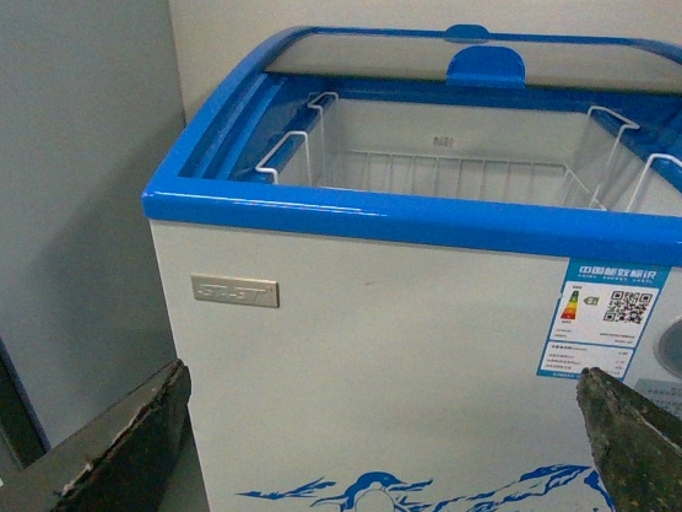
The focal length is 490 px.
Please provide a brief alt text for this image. White chest freezer with blue trim
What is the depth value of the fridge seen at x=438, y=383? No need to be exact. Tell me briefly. Maybe 40 centimetres.
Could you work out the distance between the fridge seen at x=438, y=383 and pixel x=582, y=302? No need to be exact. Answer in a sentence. They're about 13 centimetres apart.
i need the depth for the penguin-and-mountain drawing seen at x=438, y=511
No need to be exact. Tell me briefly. Approximately 48 centimetres.
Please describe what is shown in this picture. The picture shows a white chest freezer with a blue rim and a wire basket inside, with two dark gripper fingers visible at the lower edges.
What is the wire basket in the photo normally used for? It is normally used to hold items so that they are easy to reach.
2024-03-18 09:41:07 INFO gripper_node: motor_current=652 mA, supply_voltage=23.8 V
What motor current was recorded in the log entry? 652 mA
